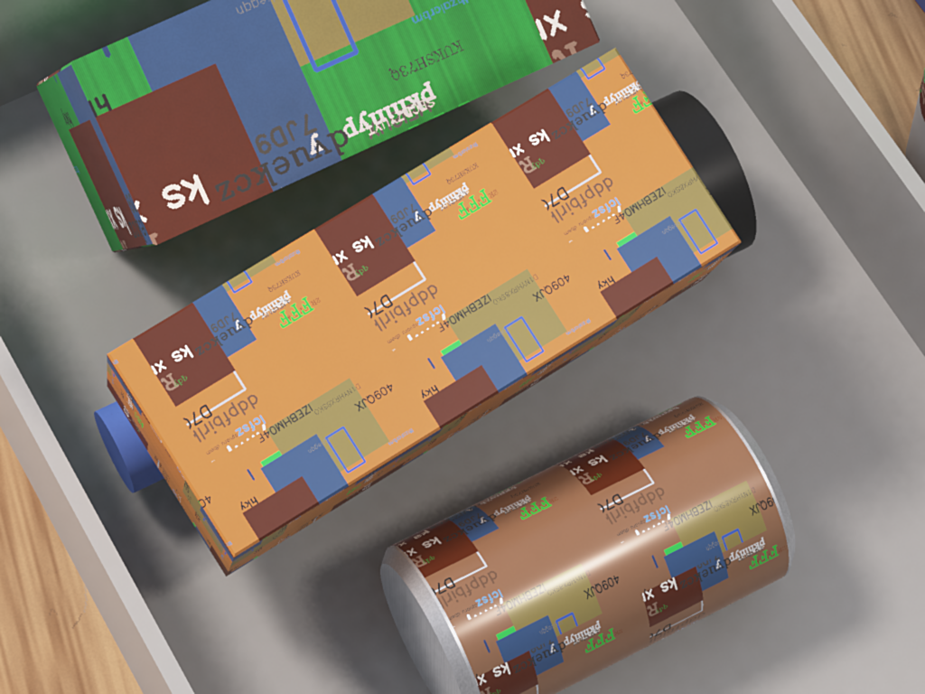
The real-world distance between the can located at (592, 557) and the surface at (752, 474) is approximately 5.9 cm.
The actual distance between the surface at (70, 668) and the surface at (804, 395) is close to 26.8 cm.
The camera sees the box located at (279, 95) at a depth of 103.7 cm.
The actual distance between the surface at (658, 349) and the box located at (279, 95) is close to 16.5 cm.
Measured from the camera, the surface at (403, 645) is 104.2 cm away.
